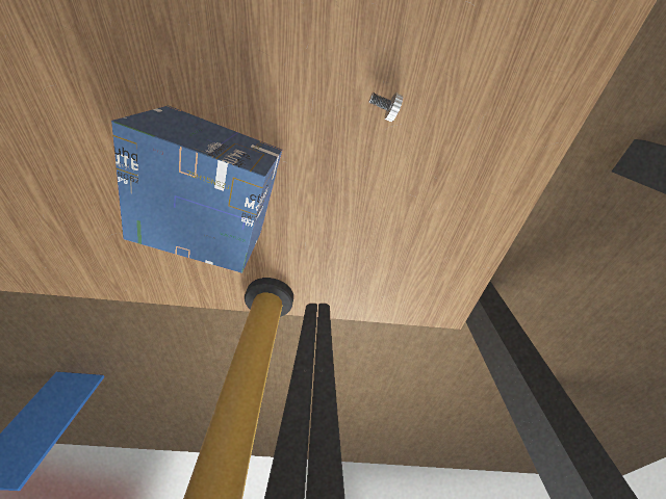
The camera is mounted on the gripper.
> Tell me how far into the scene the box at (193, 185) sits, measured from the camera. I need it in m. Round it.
0.28 m
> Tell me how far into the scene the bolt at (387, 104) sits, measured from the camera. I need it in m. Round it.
0.30 m
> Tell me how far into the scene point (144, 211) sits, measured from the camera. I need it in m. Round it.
0.30 m
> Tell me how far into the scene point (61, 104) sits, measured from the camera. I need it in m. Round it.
0.33 m
